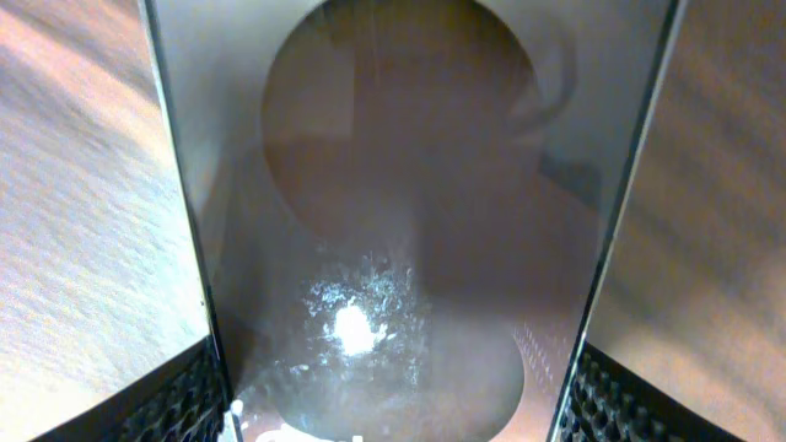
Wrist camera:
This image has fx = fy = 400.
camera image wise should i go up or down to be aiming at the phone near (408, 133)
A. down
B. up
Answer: B.
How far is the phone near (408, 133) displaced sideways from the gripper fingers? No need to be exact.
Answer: Right 3 millimeters
